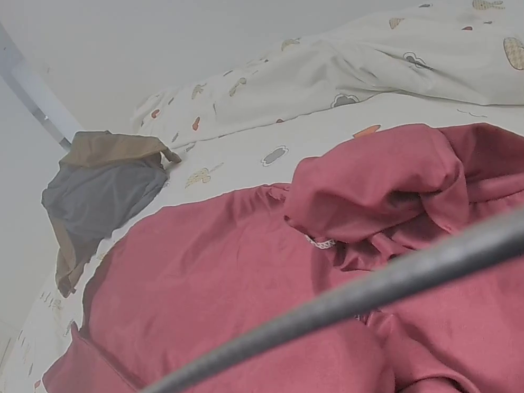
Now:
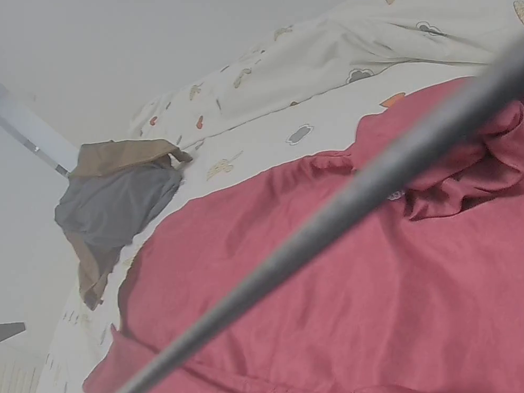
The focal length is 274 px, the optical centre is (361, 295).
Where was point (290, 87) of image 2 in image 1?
[278, 103]
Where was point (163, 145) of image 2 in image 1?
[154, 144]
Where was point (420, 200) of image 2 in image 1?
[351, 251]
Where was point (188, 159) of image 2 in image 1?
[177, 160]
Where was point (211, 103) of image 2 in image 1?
[208, 106]
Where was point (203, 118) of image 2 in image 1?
[199, 120]
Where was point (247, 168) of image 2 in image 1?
[221, 182]
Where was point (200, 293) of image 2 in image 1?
[151, 307]
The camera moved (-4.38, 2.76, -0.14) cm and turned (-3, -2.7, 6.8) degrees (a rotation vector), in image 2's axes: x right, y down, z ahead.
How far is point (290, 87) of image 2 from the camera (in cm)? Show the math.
In image 1: (278, 103)
Lens distortion: too large to triangulate
Estimated depth ≈ 42.5 cm
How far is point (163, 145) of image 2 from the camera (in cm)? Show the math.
In image 1: (154, 144)
Lens distortion: too large to triangulate
Estimated depth ≈ 51.3 cm
